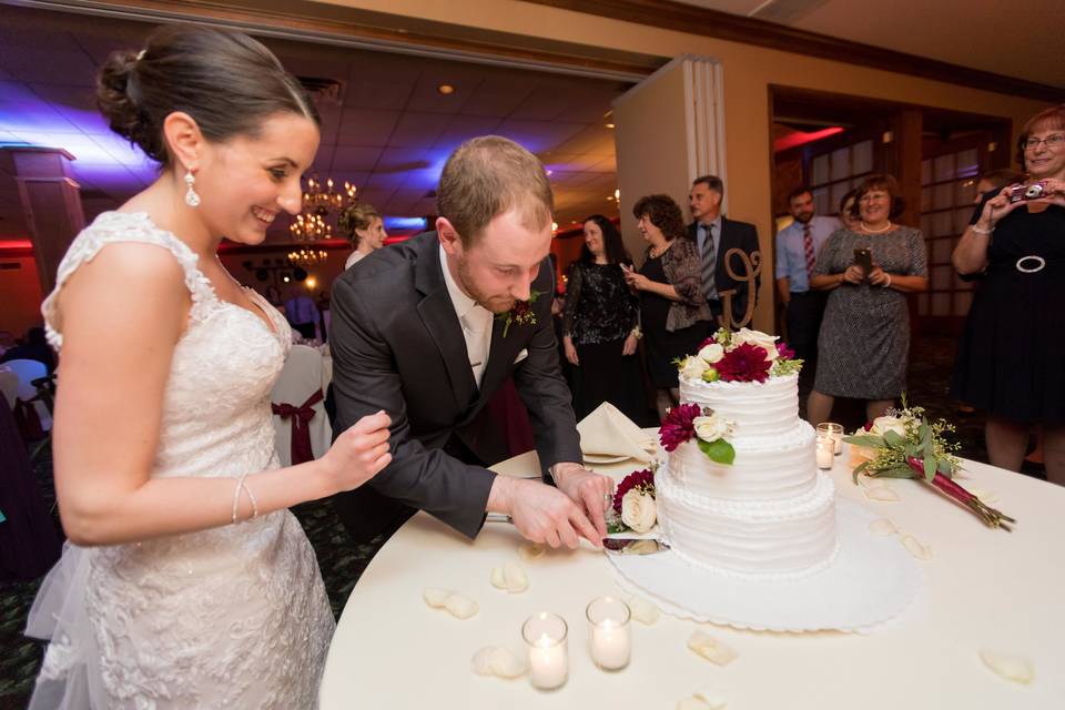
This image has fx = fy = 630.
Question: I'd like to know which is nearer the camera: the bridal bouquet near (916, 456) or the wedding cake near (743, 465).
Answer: The wedding cake

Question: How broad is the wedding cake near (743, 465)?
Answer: 22.0 centimeters

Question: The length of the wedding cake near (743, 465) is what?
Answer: 33.6 centimeters

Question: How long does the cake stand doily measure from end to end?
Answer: 38.9 centimeters

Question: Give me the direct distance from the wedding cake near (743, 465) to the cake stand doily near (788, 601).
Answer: 17.4 centimeters

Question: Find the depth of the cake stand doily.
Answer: 79.6 centimeters

